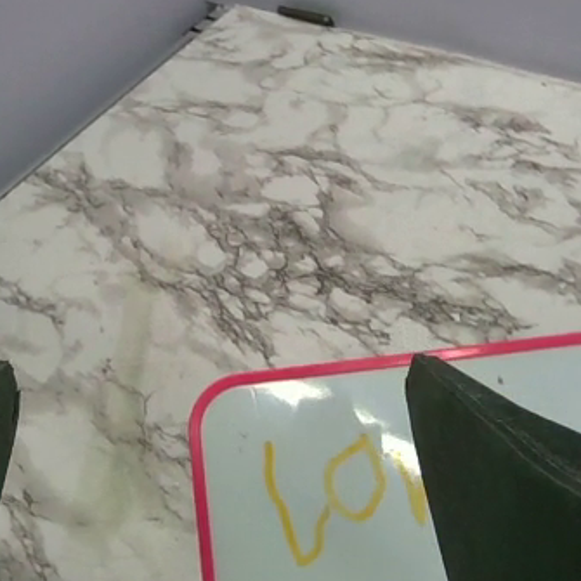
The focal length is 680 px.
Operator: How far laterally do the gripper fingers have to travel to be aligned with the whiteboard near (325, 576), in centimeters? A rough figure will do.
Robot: 4 centimeters to the right.
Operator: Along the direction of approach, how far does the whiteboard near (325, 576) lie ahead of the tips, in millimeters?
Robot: ~12 millimeters.
